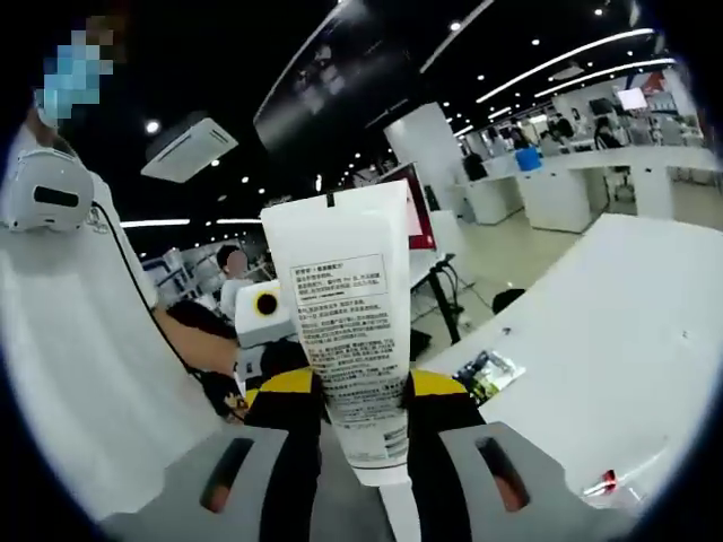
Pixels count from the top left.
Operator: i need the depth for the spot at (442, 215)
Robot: 200 cm
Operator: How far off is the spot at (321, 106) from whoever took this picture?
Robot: 52 cm
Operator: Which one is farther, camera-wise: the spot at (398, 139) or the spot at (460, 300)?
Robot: the spot at (398, 139)
